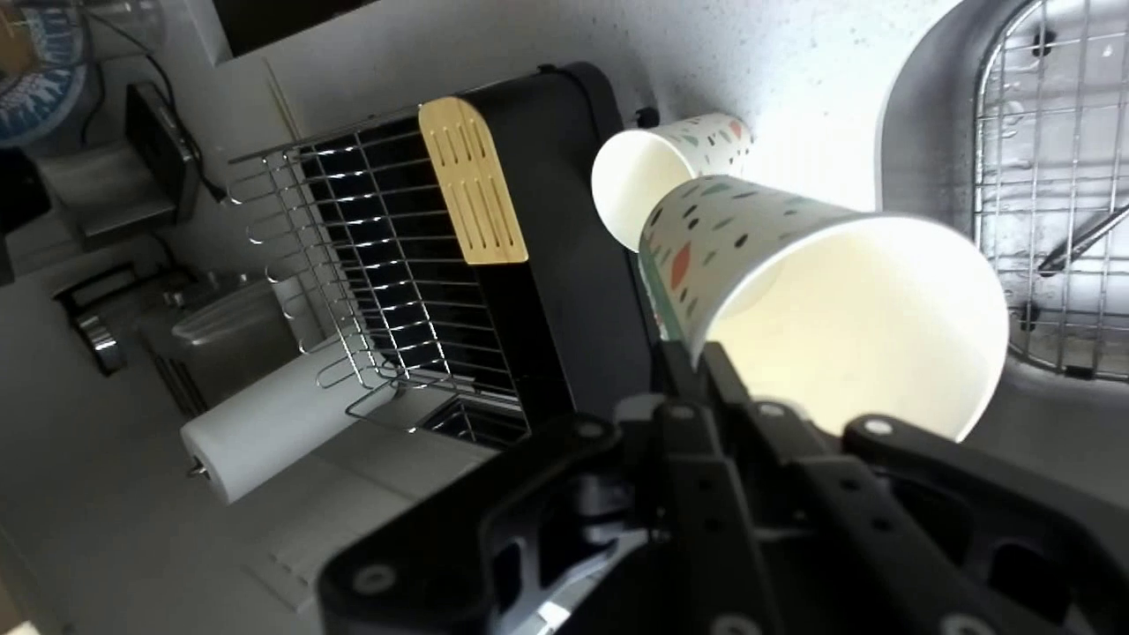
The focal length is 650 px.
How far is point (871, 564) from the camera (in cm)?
8.1
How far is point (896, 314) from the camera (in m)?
0.201
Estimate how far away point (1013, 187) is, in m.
0.588
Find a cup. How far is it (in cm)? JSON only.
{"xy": [648, 160], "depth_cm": 43.7}
